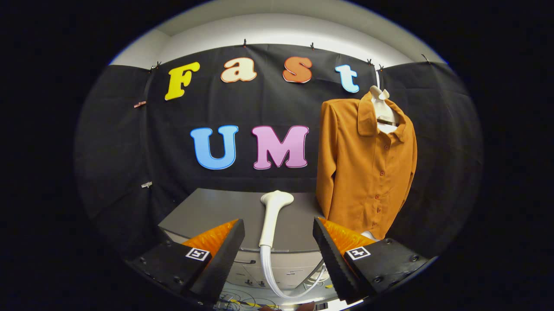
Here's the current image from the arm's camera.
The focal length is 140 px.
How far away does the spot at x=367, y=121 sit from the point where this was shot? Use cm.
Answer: 33.2 centimetres.
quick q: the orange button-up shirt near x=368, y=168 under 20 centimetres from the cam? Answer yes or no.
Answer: No.
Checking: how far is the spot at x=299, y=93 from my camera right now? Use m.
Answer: 0.824 metres.
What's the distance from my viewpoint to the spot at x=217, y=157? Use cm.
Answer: 84.9 centimetres.
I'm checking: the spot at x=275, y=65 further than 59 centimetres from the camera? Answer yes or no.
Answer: Yes.
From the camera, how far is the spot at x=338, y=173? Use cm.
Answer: 37.7 centimetres.
